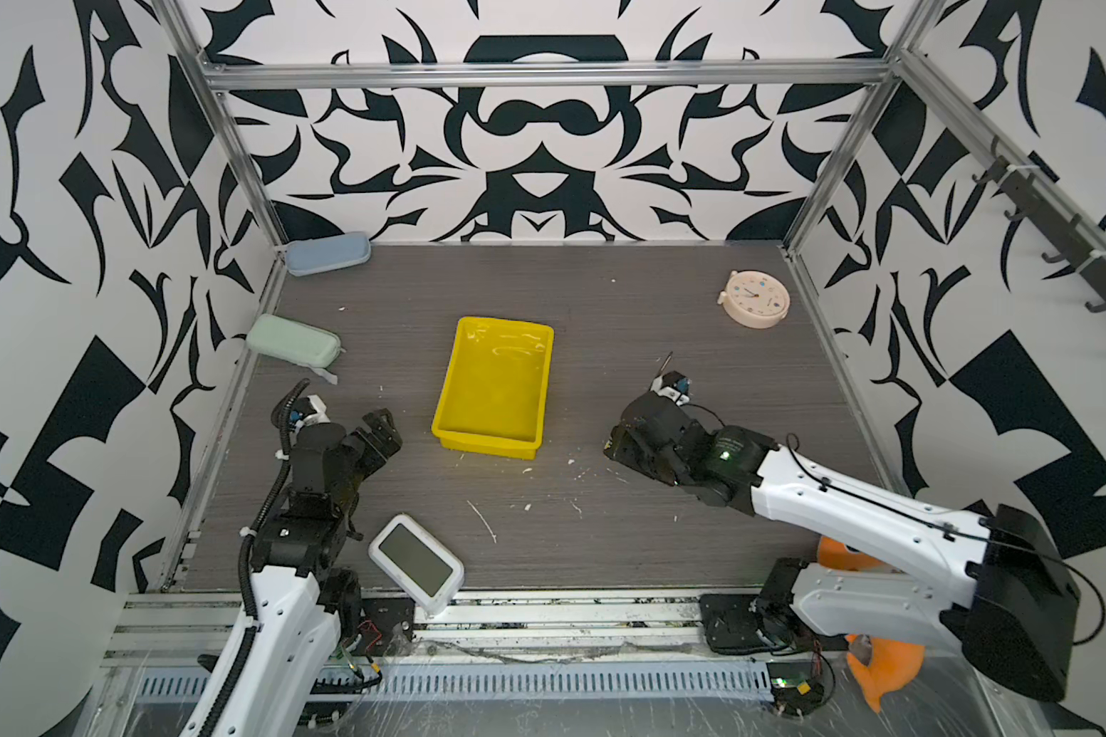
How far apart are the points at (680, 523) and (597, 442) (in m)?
0.18
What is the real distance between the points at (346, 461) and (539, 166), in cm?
71.2
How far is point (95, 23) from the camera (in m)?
0.73
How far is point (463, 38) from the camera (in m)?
0.92
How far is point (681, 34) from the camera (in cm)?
92.0
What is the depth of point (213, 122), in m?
1.01
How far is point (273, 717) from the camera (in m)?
0.53
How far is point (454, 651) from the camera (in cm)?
73.5
